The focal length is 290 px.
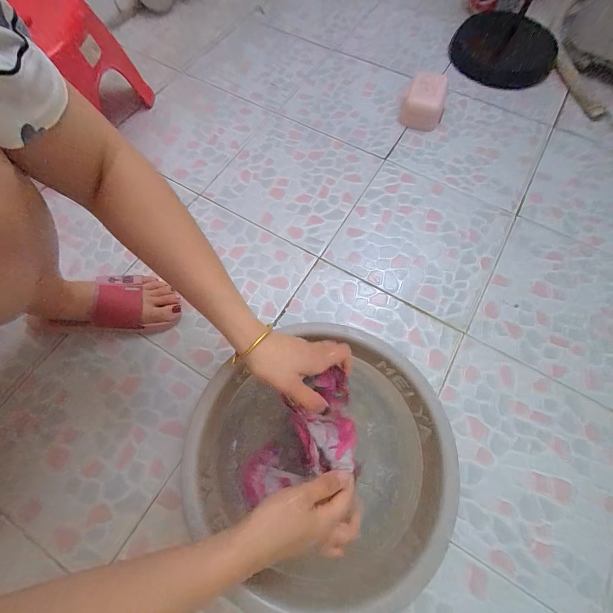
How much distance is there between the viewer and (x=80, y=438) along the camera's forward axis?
441 millimetres

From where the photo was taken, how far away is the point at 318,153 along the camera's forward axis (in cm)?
65.0

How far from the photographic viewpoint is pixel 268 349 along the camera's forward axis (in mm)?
317

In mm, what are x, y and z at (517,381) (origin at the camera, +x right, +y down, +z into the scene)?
(345, 123, 475)

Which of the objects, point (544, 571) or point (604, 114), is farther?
point (604, 114)

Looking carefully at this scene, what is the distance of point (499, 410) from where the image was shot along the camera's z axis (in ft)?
1.512

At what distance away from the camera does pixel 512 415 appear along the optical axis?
458 millimetres

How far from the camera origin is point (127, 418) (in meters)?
0.450

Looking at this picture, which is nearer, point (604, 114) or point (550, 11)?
point (604, 114)

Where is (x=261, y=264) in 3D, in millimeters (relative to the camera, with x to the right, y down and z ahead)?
(-86, -81, 558)

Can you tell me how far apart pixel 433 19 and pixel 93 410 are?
3.852 feet

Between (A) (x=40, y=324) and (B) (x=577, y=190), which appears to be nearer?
(A) (x=40, y=324)

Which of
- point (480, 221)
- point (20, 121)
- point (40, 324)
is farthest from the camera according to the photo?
point (480, 221)

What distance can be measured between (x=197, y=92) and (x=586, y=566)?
1.115 metres

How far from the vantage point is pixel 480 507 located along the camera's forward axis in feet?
1.353

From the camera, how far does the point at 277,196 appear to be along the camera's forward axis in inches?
24.09

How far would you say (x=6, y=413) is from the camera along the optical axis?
1.495 ft

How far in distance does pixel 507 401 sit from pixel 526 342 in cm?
11.1

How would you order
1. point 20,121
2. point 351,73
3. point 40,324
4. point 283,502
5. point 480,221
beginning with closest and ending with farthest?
1. point 20,121
2. point 283,502
3. point 40,324
4. point 480,221
5. point 351,73

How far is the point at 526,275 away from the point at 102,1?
1192 mm

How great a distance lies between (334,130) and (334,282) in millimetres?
392

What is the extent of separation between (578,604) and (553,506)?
106mm

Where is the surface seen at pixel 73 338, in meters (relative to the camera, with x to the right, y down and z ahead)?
(-0.395, 0.054, 0.494)
